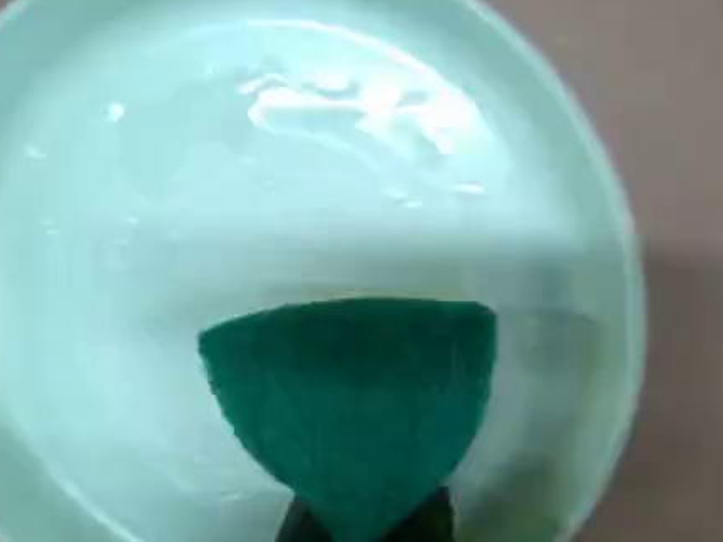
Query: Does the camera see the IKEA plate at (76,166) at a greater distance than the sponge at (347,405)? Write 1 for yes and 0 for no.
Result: 1
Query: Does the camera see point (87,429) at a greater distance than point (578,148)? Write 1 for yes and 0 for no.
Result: 1
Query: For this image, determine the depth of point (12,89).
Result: 0.168 metres.
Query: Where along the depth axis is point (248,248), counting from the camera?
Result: 0.171 metres.
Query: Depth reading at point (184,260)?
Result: 0.174 metres.
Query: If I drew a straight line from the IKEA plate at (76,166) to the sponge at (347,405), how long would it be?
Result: 0.099 metres.
